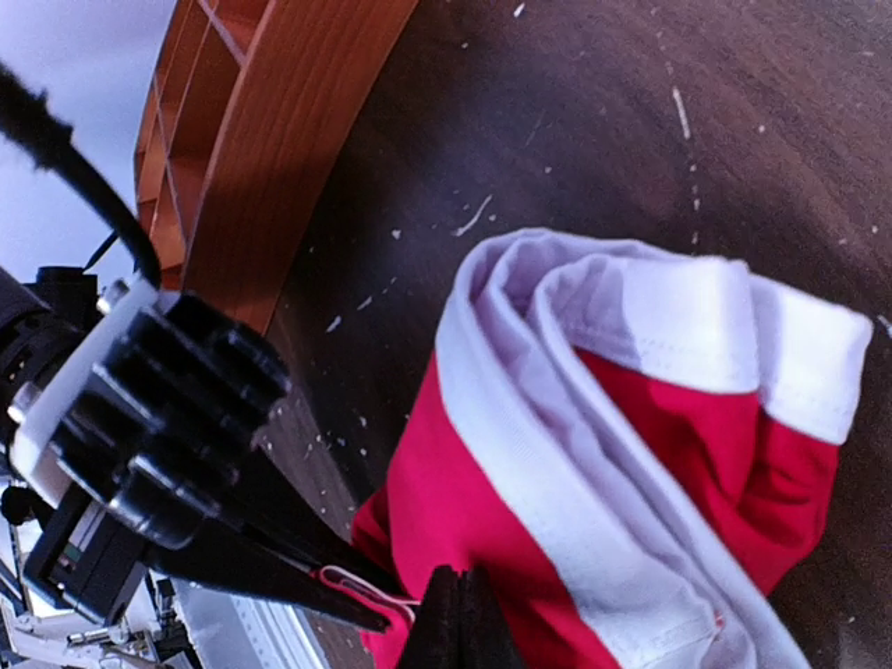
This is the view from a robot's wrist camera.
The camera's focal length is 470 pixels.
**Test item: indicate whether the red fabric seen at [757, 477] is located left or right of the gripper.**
Right, as far as I can tell.

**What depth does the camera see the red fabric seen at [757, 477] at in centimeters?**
It's about 6.3 centimeters away.

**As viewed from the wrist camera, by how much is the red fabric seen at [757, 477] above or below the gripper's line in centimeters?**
Nudge it 4.0 centimeters up.

